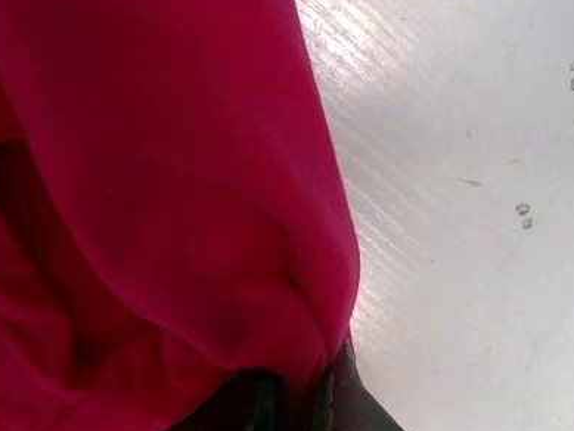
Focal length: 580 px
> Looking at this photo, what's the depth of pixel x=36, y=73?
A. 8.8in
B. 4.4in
B
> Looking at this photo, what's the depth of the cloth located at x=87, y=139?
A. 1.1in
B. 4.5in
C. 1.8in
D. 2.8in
B
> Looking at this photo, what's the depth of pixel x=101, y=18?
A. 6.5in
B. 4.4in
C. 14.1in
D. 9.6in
B
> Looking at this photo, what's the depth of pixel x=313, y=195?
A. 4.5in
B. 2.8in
A
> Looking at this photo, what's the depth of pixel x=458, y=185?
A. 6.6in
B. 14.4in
A
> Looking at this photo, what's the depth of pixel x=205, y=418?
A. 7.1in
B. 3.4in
B
